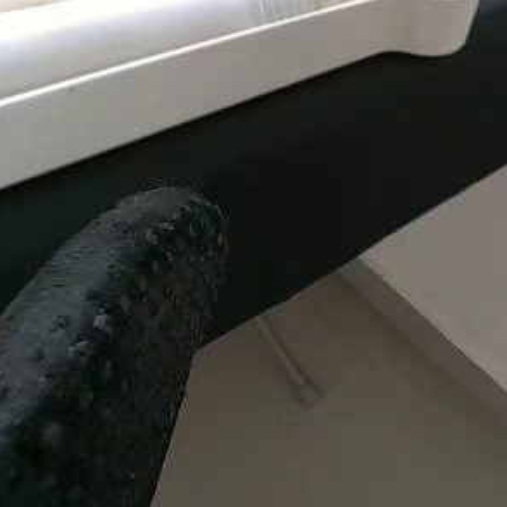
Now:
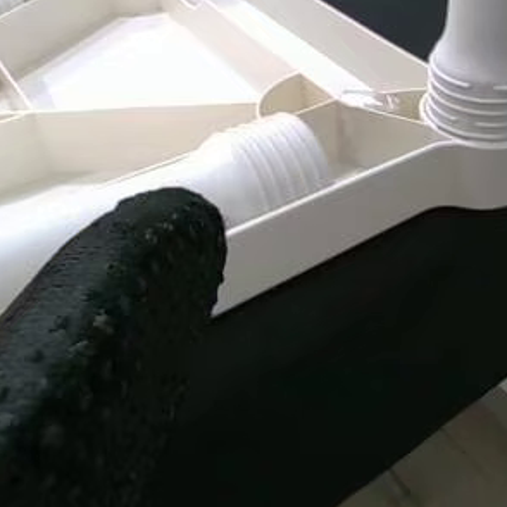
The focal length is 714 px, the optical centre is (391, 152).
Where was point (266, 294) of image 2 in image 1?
[257, 94]
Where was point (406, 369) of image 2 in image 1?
[361, 175]
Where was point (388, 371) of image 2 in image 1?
[349, 173]
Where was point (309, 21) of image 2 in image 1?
out of view
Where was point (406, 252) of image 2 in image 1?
[367, 78]
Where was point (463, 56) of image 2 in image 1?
out of view
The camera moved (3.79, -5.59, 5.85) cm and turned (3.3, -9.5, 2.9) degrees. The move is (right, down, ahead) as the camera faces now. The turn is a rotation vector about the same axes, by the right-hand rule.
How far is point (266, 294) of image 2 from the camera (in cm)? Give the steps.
Match in image 1: (257, 94)
Lens distortion: small
Without the rotation = (257, 94) rotated by (-3.3, 9.5, -2.9) degrees = (375, 140)
Disparity in y = 140 - 294 = -154 px
Pixels from centre = 140 - 152 = -12 px
Depth = (focal length * move down - pixels from centre * move ahead) / disparity = (714 * (-5.59) - (-12) * 5.85) / (-154) = (-3991.26 - (-70.2)) / (-154) = -3921.06 / (-154) = 25.5 cm
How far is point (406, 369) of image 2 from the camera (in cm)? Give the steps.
Match in image 1: (361, 175)
Lens distortion: small
Without the rotation = (361, 175) rotated by (-3.3, 9.5, -2.9) degrees = (482, 215)
Disparity in y = 215 - 369 = -154 px
Pixels from centre = 215 - 152 = 63 px
Depth = (focal length * move down - pixels from centre * move ahead) / disparity = (714 * (-5.59) - 63 * 5.85) / (-154) = (-3991.26 - 368.55) / (-154) = -4359.81 / (-154) = 28.3 cm
